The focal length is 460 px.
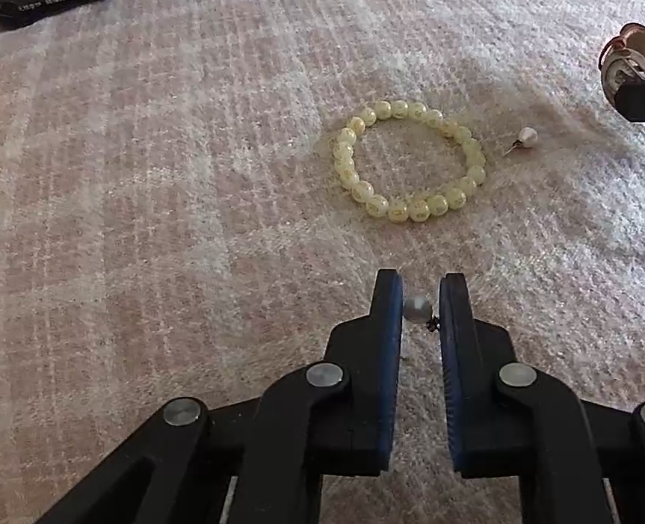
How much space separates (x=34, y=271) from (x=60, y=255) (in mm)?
13

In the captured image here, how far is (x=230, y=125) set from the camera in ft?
0.60

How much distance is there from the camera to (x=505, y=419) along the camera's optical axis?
0.228 ft

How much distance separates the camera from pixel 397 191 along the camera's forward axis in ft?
0.55

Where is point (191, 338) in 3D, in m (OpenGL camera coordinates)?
(-0.042, -0.025, -0.141)

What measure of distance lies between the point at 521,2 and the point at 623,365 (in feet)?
0.77

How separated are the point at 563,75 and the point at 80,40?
0.27 meters

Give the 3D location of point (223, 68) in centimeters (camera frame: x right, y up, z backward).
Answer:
(-5.0, 8.8, -20.1)

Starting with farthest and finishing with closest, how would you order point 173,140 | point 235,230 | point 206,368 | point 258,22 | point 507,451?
point 258,22 > point 173,140 > point 235,230 > point 206,368 > point 507,451

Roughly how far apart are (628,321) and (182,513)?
0.15 metres

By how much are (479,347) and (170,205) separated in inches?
4.80

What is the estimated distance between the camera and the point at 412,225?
0.526ft

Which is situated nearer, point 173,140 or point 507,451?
point 507,451

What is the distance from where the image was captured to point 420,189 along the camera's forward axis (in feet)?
0.55

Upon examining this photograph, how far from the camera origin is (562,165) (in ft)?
0.56

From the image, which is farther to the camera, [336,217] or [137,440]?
[336,217]

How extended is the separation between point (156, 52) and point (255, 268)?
0.443 feet

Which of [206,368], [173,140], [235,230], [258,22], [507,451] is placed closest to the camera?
[507,451]

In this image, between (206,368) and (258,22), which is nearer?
(206,368)

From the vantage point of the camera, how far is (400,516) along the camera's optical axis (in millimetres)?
115

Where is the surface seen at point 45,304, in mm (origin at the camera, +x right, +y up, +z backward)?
(-100, -20, -144)

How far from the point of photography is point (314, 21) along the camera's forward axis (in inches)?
8.66

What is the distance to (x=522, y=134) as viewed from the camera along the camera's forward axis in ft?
0.57
